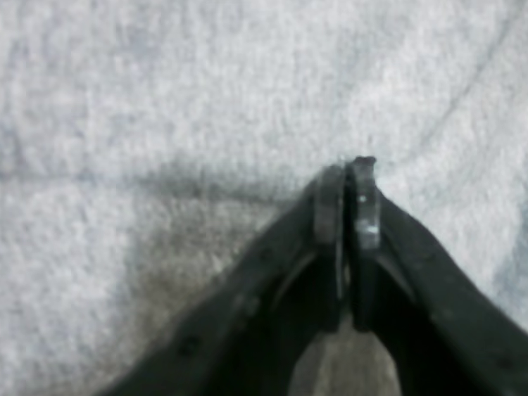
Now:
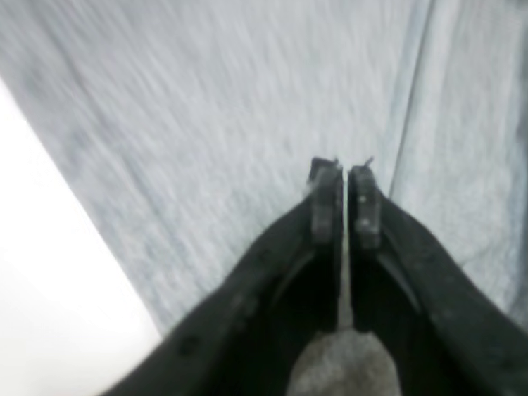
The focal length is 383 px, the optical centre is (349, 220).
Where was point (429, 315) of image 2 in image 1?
on the gripper
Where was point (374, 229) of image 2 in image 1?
on the gripper
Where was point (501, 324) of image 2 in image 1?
on the gripper
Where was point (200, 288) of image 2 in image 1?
out of view
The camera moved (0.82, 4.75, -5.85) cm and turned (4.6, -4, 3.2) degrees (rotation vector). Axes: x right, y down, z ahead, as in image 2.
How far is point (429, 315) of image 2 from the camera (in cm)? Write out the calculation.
Match in image 1: it moves with the camera, so can't triangulate
Depth by eye ≈ 6.5 cm
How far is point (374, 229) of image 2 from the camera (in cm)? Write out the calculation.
Match in image 1: it moves with the camera, so can't triangulate
Depth by eye ≈ 8.5 cm
